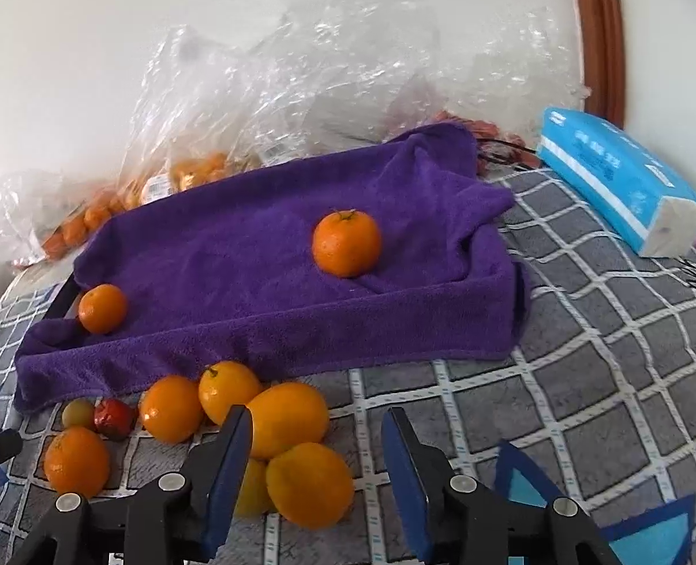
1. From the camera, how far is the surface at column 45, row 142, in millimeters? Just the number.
397
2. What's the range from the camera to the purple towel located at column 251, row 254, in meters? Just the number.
0.263
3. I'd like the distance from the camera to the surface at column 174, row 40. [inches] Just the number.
11.4
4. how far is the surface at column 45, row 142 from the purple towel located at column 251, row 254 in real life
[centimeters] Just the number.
49.7
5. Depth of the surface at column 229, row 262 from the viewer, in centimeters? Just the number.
26.2
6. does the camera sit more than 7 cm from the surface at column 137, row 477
yes
